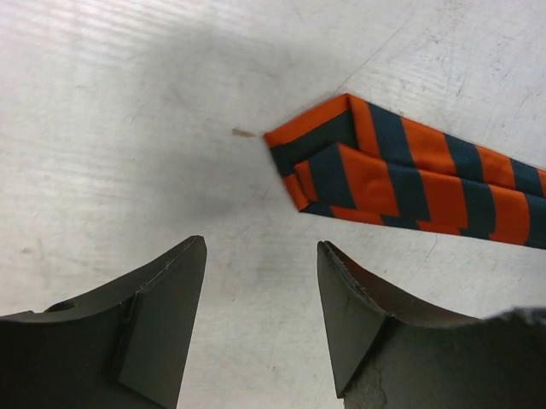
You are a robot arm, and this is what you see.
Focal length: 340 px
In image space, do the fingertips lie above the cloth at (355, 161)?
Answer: No.
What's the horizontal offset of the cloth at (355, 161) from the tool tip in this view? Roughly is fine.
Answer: 5 centimeters right, approximately.
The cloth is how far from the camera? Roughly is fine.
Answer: About 18 centimeters from the camera.
